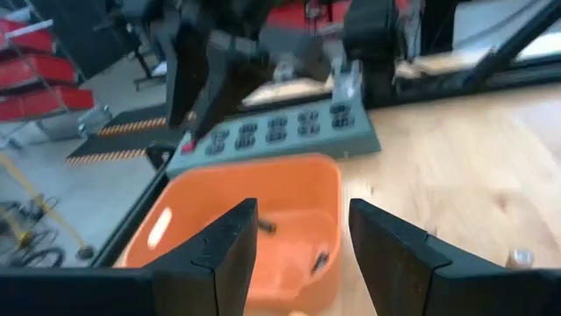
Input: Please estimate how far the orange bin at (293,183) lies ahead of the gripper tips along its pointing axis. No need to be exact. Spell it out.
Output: Twenty centimetres.
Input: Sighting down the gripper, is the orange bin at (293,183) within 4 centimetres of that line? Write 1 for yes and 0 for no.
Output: 0
